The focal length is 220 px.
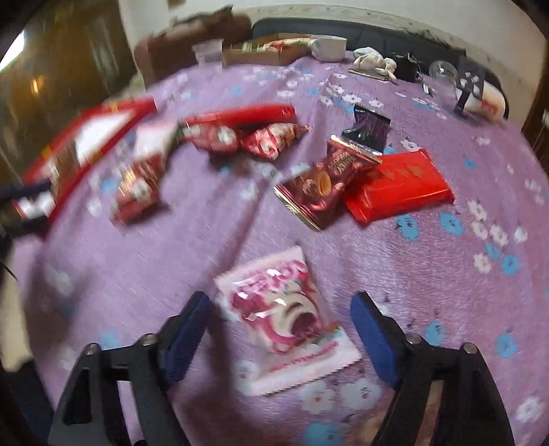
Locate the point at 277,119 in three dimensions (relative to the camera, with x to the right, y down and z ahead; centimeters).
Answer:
(0.3, -10.1, 20.0)

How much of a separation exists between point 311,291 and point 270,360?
0.041 m

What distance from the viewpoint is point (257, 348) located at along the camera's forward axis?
0.339ft

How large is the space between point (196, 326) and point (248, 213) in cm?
9.0

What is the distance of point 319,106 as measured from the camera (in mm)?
252

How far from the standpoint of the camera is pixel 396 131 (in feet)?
0.720

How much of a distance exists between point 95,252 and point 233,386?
0.541ft

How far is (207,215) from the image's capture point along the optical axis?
0.163 m

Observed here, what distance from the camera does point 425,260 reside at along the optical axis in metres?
0.127

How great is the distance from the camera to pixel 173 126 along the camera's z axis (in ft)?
0.711

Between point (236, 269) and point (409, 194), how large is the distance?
13.7 centimetres

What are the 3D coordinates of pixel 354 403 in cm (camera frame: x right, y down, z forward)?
(4.2, 9.4, 8.1)

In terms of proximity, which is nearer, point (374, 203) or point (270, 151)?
point (374, 203)

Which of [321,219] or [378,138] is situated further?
[378,138]

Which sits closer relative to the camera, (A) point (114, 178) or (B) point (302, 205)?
(B) point (302, 205)

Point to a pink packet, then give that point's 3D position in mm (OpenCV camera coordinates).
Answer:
(285,312), at (5, 42, 98)

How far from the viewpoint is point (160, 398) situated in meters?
0.042

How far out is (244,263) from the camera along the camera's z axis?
0.450 ft
